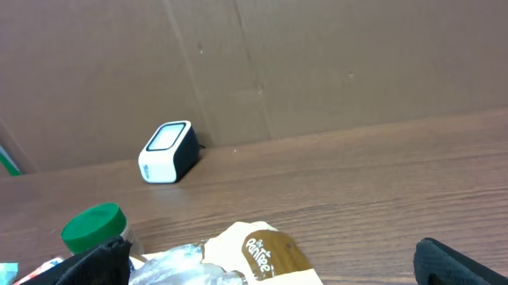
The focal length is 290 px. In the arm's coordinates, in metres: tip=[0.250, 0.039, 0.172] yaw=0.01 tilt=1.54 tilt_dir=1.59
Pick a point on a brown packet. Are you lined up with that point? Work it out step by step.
Brown packet: pixel (252, 250)
Going straight down, the gripper lands: below the image
Offset right in the image ~ -0.064 m
Offset up in the image ~ 0.156 m
Image right, in the arm's axes = (cos(yaw), sin(yaw)) = (cos(0.01), sin(0.01)) = (1.000, 0.010)
Image up, in the arm's axes = (-sin(yaw), cos(yaw)) = (-0.010, 1.000)
Move = offset right * image right + offset up * image up = -0.064 * (1.000, 0.010) + 0.156 * (-0.010, 1.000) = (-0.066, 0.155) m
Goal = tip + move = (0.250, 0.039) + (-0.066, 0.155) = (0.184, 0.194) m
Distance to move = sqrt((-0.066)**2 + 0.155**2) = 0.168 m
Lined up (within 0.02 m)? 0.168 >= 0.02, so no
